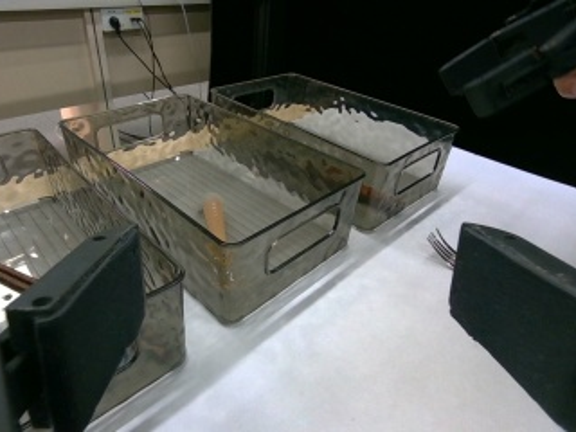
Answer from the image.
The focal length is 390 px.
Please tell me the depth of the point at (274, 87) as seen from the camera. (in m) Digits only.

0.555

For this image, determine the depth of the point at (90, 36). (in m) Digits only.

1.296

Which object has the greater depth, the point at (564, 137) or the point at (341, 245)?

point at (564, 137)

Tell me the depth offset from the point at (141, 348) to the point at (240, 207). (in m) Digits only.

0.193

